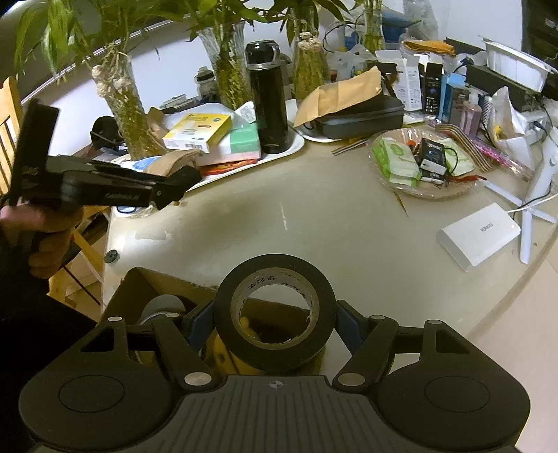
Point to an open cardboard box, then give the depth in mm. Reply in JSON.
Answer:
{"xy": [139, 282], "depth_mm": 292}

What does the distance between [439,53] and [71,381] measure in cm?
101.0

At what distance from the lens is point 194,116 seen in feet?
1.652

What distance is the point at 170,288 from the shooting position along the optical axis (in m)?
0.288

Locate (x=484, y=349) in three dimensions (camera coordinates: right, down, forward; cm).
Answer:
(25.8, 13.3, 22.5)

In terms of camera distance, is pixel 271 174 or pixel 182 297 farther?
pixel 271 174

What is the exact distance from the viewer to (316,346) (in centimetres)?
11.4

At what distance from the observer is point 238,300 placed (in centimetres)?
13.4

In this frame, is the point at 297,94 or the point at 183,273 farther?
the point at 297,94

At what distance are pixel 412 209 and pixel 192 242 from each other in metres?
0.364

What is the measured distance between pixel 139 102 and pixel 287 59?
23.56 inches

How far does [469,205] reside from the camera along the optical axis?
0.371m

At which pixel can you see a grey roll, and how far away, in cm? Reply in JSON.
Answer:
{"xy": [163, 306], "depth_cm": 27.6}

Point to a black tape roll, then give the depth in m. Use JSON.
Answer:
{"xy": [274, 309], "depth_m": 0.239}

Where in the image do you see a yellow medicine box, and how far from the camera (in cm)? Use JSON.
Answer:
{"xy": [198, 130], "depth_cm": 46.6}

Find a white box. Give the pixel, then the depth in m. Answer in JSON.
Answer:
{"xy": [478, 234], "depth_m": 0.304}

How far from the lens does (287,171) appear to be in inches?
19.61

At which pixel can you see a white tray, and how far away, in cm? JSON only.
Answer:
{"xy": [295, 147], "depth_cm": 53.3}

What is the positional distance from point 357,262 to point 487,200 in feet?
1.030

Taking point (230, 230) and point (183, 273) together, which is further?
point (230, 230)

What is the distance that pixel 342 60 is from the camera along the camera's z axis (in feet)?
2.060

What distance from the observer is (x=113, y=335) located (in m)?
0.071

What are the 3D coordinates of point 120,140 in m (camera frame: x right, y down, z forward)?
(-0.517, -0.338, 0.711)
